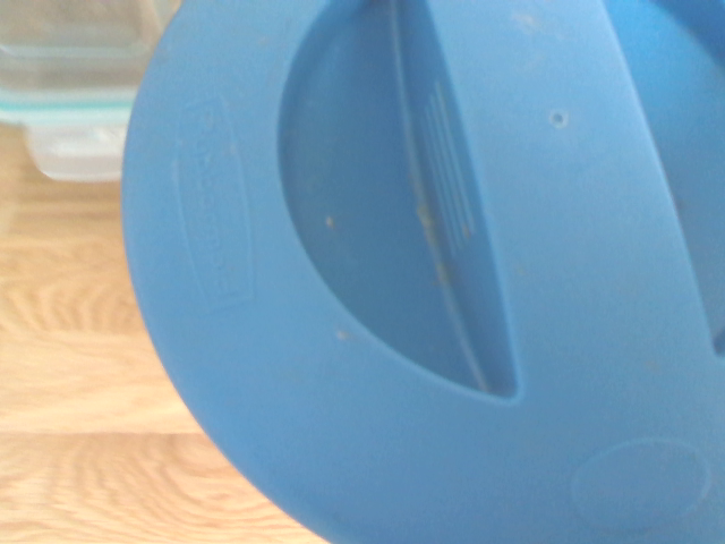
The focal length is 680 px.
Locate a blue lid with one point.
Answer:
(431, 272)

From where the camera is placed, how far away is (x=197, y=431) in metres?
0.345

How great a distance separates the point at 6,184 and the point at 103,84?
0.099 meters

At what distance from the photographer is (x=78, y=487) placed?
33.5 cm

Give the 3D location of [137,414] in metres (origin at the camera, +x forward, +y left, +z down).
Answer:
(0.345, 0.113, 0.074)

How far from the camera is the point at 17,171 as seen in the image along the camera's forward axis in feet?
1.231

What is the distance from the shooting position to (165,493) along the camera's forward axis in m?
0.336

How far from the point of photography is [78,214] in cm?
37.1

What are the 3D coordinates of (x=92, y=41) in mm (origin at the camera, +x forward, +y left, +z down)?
(323, 126, -105)

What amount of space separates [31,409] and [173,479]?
79 millimetres

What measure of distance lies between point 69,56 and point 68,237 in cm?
9.6

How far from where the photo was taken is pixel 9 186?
0.373m

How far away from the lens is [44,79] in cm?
31.6

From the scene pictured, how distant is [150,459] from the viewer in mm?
340

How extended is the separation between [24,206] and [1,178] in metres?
0.021
